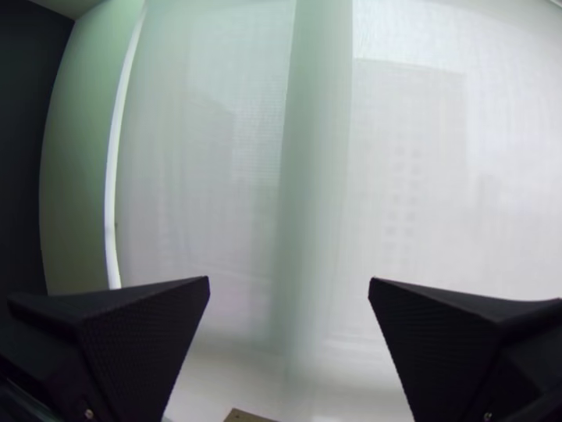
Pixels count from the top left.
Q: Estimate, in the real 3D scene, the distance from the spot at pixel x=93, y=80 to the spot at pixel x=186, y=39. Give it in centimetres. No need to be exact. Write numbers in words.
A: thirty-nine centimetres
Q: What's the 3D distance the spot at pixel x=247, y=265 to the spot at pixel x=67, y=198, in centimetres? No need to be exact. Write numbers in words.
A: seventy centimetres
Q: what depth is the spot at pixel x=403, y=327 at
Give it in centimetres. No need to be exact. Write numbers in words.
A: eight centimetres
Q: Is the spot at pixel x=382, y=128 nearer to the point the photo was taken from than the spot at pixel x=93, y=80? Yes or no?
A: yes
